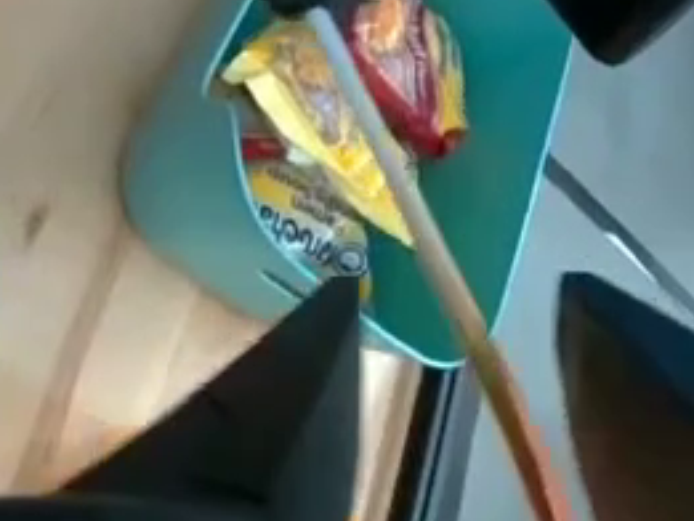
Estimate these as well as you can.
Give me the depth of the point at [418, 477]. It's about 55.3 cm away.
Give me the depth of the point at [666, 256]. It's about 275.6 cm away.
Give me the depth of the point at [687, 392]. It's about 7.3 cm away.
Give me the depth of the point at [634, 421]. It's about 8.3 cm away.
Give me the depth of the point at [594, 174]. It's about 246.3 cm away.
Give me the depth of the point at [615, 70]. It's about 260.4 cm away.
